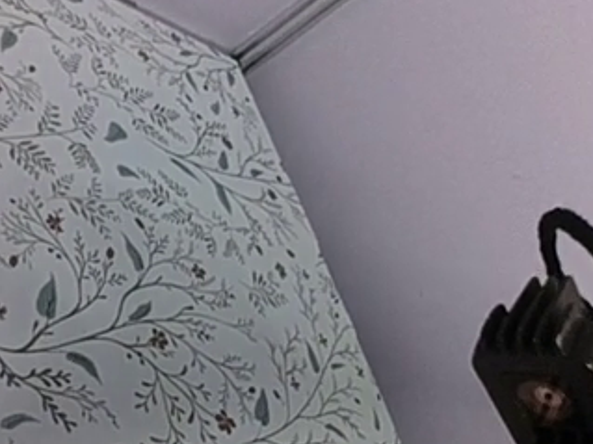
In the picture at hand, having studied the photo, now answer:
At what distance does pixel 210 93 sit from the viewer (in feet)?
2.268

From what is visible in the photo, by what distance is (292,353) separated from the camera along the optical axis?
55.2cm

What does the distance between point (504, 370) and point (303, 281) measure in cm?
50.0

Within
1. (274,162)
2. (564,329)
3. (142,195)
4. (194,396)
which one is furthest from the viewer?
(274,162)

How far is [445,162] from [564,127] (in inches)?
5.62

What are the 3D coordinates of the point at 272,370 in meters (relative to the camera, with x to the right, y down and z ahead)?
(-0.020, 0.122, 0.512)

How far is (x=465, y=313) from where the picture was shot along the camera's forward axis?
0.680 meters

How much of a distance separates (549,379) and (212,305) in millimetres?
379

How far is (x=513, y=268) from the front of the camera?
65.8cm

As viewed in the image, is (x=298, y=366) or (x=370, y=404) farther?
(x=370, y=404)

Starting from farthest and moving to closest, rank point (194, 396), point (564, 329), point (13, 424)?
point (194, 396) → point (13, 424) → point (564, 329)

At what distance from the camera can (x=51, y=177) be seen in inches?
16.36

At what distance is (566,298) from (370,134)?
0.641 meters

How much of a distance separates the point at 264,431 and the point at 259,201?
26.2 cm

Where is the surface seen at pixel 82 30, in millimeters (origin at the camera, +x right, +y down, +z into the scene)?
(-195, -179, 546)

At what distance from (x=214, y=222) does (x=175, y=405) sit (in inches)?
7.95

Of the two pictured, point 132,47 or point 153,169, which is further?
point 132,47

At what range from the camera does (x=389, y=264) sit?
0.731m

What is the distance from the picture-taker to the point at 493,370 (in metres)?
0.145

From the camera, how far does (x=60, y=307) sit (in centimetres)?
36.4

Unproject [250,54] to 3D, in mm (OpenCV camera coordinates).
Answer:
(-63, -230, 852)

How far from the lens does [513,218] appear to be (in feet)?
2.181

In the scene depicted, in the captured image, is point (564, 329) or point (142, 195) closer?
point (564, 329)
